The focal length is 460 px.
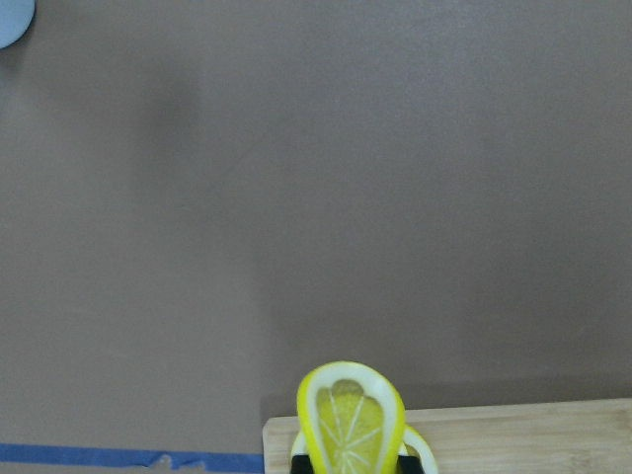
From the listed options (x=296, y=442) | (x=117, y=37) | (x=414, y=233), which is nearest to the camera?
(x=296, y=442)

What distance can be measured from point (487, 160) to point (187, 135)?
174 millimetres

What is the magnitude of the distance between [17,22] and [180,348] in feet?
0.72

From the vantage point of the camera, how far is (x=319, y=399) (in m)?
0.17

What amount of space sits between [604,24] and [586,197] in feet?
0.33

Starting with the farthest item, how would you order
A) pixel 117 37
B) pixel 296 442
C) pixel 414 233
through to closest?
1. pixel 117 37
2. pixel 414 233
3. pixel 296 442

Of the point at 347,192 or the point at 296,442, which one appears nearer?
the point at 296,442

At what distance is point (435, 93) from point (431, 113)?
0.040ft

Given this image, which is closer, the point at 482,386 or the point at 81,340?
the point at 482,386

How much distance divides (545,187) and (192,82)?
21.2cm

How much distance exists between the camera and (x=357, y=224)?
0.846 feet

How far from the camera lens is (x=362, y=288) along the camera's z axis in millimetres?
254

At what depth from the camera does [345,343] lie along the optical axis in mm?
252

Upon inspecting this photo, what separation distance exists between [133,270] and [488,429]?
0.693 feet

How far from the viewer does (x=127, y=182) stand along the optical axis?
0.888 feet

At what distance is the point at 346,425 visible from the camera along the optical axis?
0.16m

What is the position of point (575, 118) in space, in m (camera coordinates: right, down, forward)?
(0.144, -0.065, 0.254)

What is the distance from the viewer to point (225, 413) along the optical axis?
0.829ft

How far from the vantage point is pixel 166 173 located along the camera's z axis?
26.9 centimetres

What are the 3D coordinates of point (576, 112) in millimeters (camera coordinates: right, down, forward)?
(145, -69, 254)

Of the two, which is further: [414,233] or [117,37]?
[117,37]

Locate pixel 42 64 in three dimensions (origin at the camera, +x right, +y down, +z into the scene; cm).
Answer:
(-17.0, -10.6, 28.3)

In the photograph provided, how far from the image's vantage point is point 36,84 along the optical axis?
0.924ft
